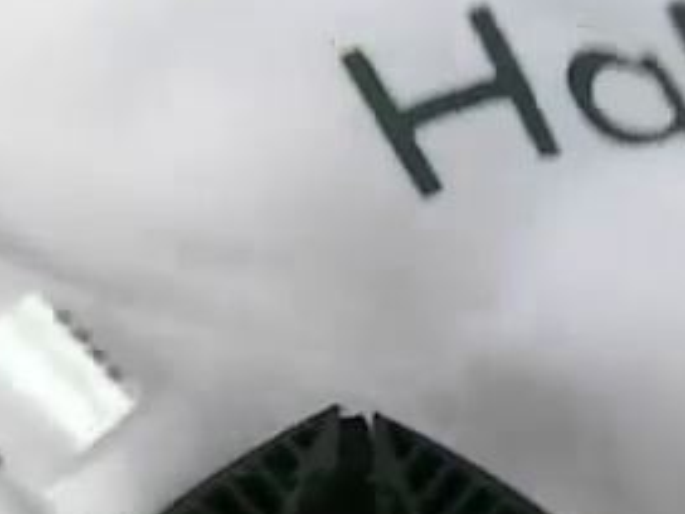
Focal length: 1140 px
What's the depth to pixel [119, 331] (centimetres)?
16.6 cm.
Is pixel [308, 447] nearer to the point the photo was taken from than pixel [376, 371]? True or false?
True.
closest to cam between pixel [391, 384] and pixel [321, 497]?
Pixel [321, 497].
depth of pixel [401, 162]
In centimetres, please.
14.4 cm.
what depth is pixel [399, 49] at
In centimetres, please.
13.6 cm.
